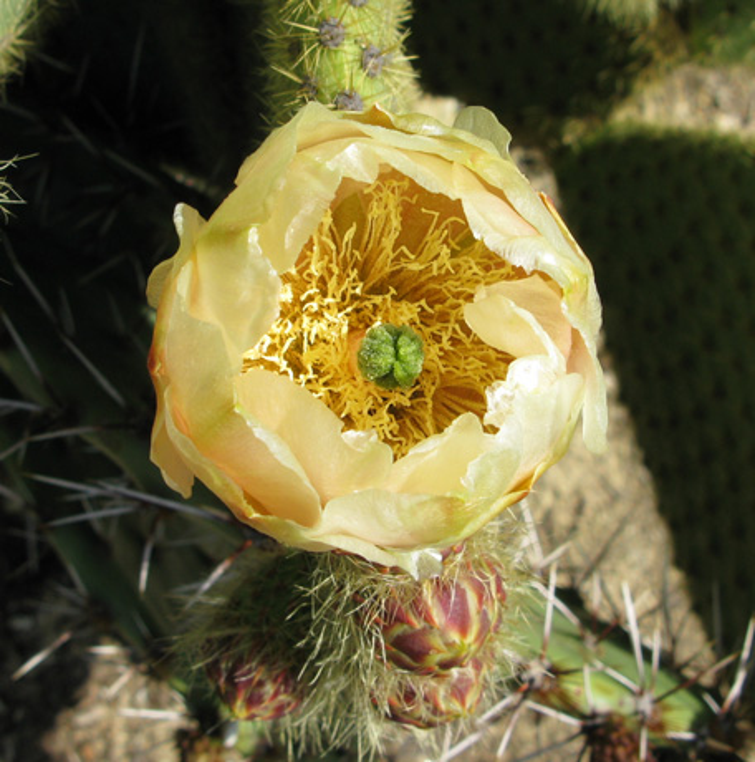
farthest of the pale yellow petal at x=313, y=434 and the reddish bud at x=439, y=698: The reddish bud
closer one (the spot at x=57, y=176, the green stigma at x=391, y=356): The green stigma at x=391, y=356
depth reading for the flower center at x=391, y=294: 209 millimetres
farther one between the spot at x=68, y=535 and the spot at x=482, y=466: The spot at x=68, y=535
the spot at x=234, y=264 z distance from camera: 172 millimetres
